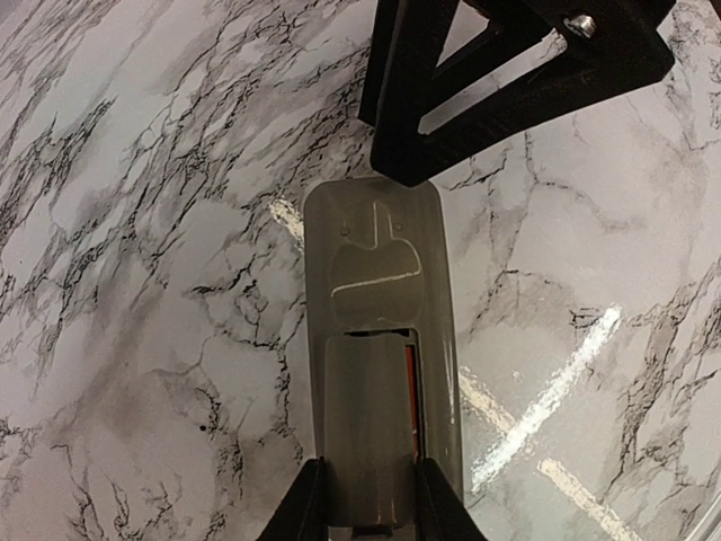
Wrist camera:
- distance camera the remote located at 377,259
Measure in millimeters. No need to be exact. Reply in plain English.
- It's roughly 120 mm from the lens.
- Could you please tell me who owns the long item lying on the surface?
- I'm sorry, but the photo can't tell me who owns it.
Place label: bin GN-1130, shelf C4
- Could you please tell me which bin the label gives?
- Bin GN-1130.
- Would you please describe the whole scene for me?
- A long, greyish item with rounded corners and a rectangular piece set into it lies on a white surface with dark marble-like veins. Black gripper parts show at the top and bottom of the view, and bright streaks of reflected light cross the surface.
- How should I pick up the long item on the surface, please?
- Gently, by its outer sides.
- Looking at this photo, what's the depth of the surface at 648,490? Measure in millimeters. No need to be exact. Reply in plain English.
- About 117 mm from the camera.
